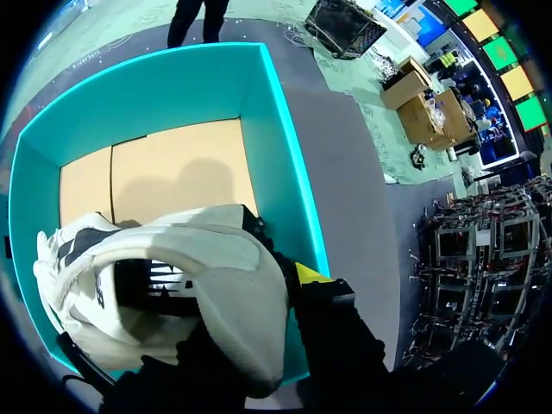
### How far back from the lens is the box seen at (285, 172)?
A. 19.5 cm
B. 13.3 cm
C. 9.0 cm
B. 13.3 cm

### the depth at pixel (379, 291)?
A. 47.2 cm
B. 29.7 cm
B. 29.7 cm

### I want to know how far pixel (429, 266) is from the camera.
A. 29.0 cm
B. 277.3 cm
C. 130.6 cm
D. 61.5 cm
C. 130.6 cm

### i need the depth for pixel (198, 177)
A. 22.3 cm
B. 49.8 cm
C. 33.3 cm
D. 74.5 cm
A. 22.3 cm

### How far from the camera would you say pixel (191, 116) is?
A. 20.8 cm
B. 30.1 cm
A. 20.8 cm

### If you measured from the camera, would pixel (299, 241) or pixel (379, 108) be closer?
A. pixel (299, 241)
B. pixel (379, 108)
A. pixel (299, 241)

